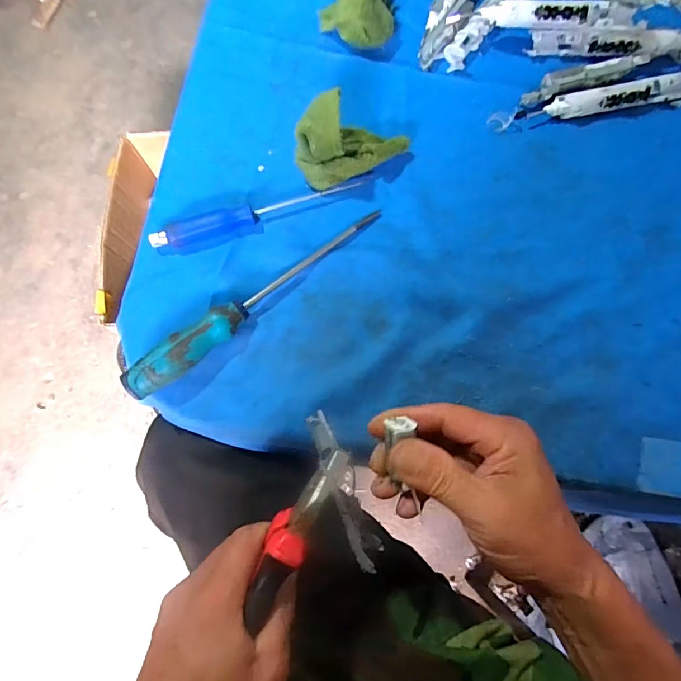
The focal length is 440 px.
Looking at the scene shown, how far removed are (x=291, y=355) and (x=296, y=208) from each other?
13.6 centimetres

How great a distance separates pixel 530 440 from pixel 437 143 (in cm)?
28.9

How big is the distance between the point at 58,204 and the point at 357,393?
3.796 ft

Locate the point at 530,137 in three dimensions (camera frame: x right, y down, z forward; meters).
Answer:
(0.178, -0.189, 0.407)

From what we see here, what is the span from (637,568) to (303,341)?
36.17 inches

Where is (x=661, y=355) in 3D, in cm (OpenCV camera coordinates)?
(26.2, 1.3, 35.5)

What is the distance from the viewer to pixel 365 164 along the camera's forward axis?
1.262ft

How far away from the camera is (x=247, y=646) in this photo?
0.784ft

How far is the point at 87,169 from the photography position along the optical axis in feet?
3.80

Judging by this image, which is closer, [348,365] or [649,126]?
[348,365]

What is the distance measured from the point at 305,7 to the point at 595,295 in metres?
0.40

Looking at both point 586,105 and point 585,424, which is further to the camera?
point 586,105

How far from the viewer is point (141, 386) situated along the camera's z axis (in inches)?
12.96

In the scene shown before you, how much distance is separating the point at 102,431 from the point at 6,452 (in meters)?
0.21

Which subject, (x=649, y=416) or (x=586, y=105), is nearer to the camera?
(x=649, y=416)

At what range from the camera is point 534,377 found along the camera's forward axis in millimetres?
354

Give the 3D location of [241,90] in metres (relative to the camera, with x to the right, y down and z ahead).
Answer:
(-0.096, -0.243, 0.423)

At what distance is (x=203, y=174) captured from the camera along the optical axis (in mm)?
400

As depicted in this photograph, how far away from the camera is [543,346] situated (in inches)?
14.20

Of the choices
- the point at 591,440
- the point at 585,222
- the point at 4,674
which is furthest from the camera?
the point at 4,674

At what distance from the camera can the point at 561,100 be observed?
15.72 inches

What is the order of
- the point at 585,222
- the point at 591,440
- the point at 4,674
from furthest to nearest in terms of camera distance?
the point at 4,674
the point at 585,222
the point at 591,440

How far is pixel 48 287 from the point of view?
1052 millimetres
